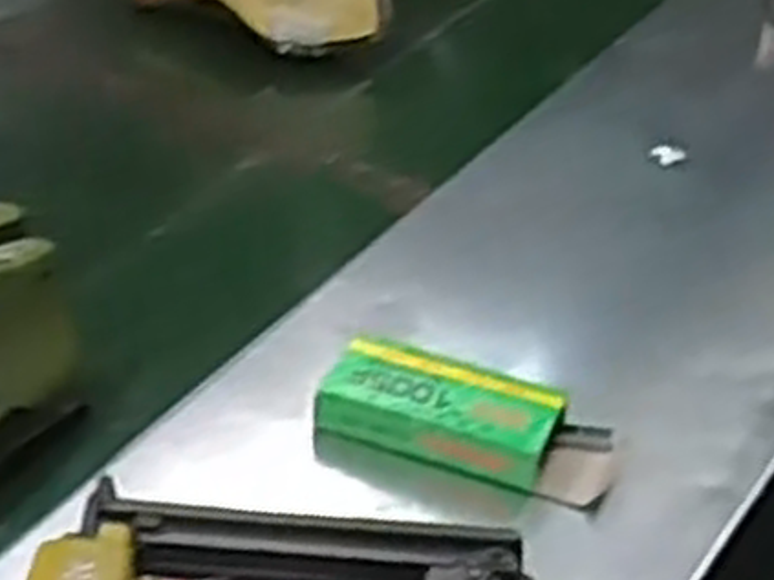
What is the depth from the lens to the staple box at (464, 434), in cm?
64.5
